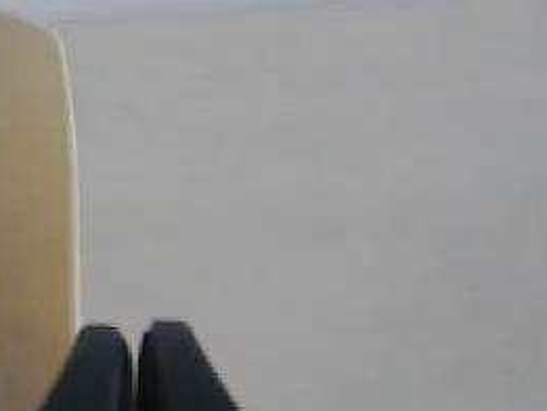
### Could you check which is nearer to the camera, point [460, 55] or point [388, 279]?
Point [460, 55] and point [388, 279] differ in depth, and the closer of them is point [388, 279].

### Can you tell how far point [537, 319] is from the camera?
The z-distance from the camera to point [537, 319] is 0.431 meters.

### Point [254, 137] nearer to the lens than point [344, 313]? Reply YES or NO.
NO

### In the actual world, point [118, 154] is how far from point [254, 137]?
Point [118, 154] and point [254, 137] sit about 0.073 meters from each other.

### Compute the norm of the vector from point [537, 319] to point [388, 279].
Going straight from point [537, 319] to point [388, 279] covers 0.060 meters.

### From this vantage point, how far off is point [116, 227]?
Point [116, 227] is at a depth of 0.482 meters.

### From this vantage point, how far off is point [118, 154]?
In camera coordinates, point [118, 154] has a depth of 0.536 meters.

